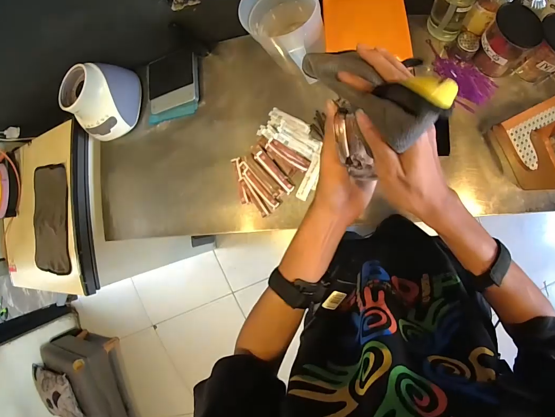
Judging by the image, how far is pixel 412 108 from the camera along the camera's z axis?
0.229 metres

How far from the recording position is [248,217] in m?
0.698

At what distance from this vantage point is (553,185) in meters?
0.398

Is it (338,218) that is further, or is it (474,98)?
(474,98)

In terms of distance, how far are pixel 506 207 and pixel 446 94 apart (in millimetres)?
503

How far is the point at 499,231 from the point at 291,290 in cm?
127.3

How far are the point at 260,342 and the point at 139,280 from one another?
1509 mm

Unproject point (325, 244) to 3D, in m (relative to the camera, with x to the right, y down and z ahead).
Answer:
(0.052, 0.039, 0.350)

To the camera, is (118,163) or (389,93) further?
(118,163)

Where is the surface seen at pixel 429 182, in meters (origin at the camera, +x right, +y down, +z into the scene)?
(0.135, -0.025, 0.270)

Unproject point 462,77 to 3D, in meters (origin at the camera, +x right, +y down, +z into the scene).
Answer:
(0.369, -0.282, 0.561)

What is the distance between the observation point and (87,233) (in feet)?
2.595

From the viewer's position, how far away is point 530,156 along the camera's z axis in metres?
0.512

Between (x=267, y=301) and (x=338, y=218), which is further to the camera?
(x=267, y=301)

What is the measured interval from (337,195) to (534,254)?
142.0 centimetres

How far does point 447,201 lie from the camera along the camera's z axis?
0.928 ft

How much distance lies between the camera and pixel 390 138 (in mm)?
235

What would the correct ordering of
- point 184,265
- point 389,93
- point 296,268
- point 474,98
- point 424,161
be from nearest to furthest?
point 389,93 < point 424,161 < point 296,268 < point 474,98 < point 184,265

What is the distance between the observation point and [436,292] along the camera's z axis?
372 mm

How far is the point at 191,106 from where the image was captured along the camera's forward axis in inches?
28.64

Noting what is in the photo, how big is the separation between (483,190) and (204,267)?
1.346 m

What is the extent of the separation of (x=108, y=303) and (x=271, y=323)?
1.766 metres

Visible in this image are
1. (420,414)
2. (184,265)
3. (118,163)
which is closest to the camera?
(420,414)
